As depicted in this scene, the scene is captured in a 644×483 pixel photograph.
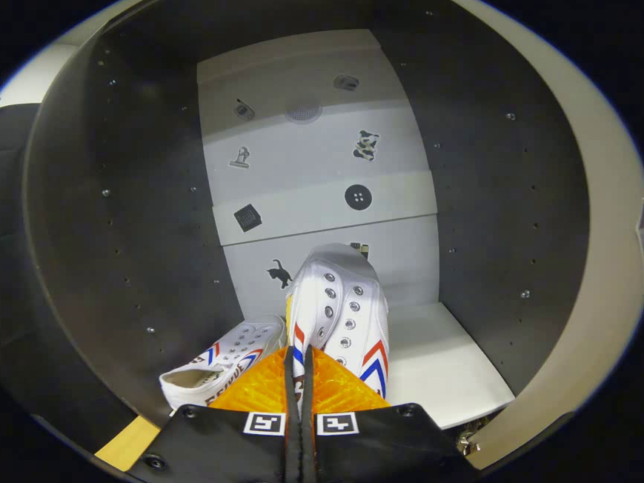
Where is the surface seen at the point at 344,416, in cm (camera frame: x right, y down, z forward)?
(0.9, 6.8, 6.2)

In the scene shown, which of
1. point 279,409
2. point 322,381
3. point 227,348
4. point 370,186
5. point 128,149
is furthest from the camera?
point 370,186

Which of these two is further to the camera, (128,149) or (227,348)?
(227,348)

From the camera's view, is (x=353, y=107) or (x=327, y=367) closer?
(x=327, y=367)

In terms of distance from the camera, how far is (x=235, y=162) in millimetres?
335

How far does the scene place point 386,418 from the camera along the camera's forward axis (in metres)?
0.059

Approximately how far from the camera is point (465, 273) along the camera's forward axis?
0.258m

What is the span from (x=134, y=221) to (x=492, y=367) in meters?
0.401

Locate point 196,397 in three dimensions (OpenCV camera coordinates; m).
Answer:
(-0.099, 0.144, 0.137)

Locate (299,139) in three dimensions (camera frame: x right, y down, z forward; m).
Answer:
(-0.030, -0.171, 0.325)

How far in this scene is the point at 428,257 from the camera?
341 millimetres

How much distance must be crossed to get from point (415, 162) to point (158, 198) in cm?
34.2

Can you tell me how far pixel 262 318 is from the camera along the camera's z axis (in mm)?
348

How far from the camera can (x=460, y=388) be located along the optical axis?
6.28 inches

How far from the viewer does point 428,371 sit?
200 millimetres

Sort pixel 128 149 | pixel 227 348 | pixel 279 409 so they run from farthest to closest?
pixel 227 348 → pixel 128 149 → pixel 279 409

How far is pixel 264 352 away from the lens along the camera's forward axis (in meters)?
0.243

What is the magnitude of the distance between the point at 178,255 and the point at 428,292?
1.181 ft

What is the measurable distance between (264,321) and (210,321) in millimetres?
85

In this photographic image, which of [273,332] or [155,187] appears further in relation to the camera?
[273,332]

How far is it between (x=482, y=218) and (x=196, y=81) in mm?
514

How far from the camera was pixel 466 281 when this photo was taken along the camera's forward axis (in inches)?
10.09

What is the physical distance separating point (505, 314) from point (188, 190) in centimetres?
40.7
